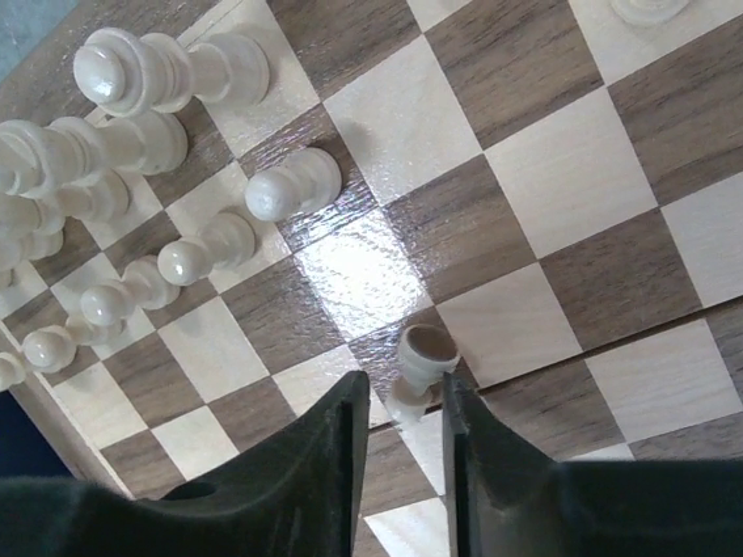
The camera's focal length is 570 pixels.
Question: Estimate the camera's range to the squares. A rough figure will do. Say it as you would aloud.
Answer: Five inches

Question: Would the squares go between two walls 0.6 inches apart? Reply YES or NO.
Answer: NO

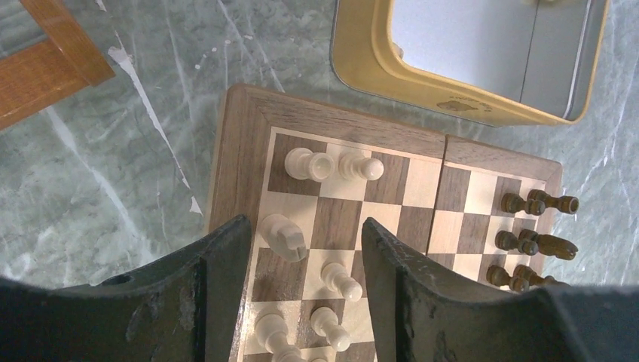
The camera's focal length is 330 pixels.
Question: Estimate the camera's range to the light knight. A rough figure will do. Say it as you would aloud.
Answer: Six inches

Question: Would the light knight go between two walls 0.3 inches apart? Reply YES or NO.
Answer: NO

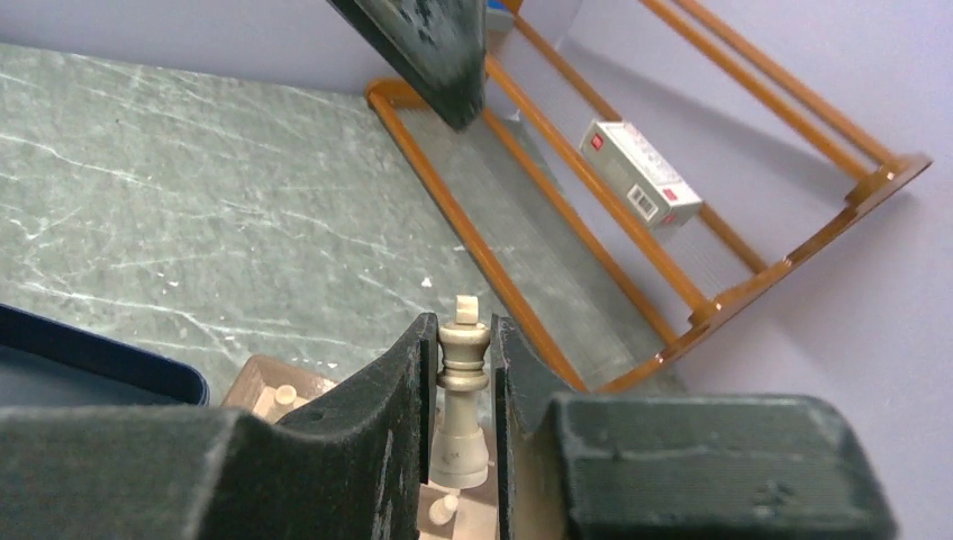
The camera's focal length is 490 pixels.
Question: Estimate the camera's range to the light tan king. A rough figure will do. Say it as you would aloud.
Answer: Five inches

